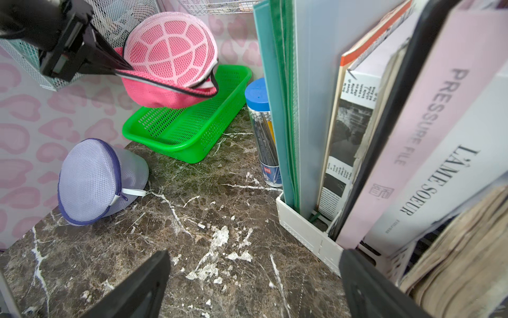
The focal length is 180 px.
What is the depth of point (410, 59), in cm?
7.9
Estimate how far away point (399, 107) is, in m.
0.090
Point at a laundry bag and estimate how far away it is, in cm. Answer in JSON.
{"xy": [103, 180], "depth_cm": 37.3}
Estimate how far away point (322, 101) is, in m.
0.173
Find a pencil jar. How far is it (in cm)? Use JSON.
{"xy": [256, 96], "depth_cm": 25.9}
